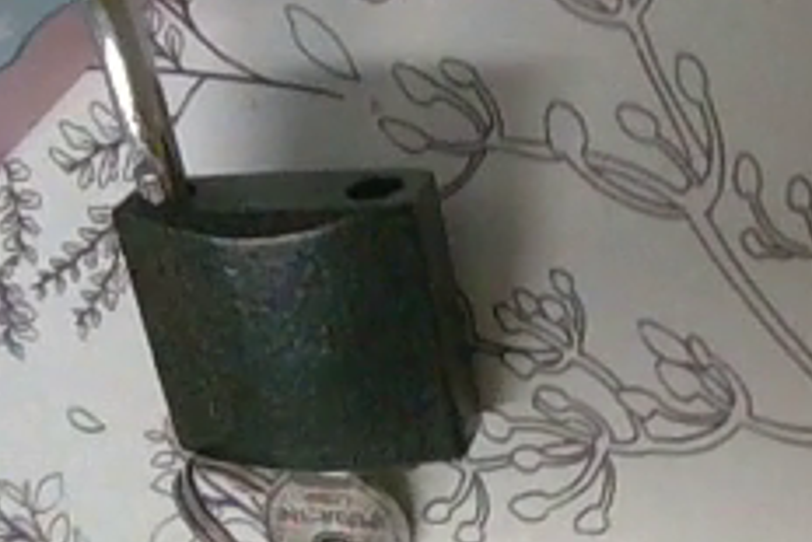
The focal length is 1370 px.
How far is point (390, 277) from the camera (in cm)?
12.8
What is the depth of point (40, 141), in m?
0.16
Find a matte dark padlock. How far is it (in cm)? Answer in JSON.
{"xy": [299, 288], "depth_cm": 12.7}
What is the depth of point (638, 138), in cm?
13.2
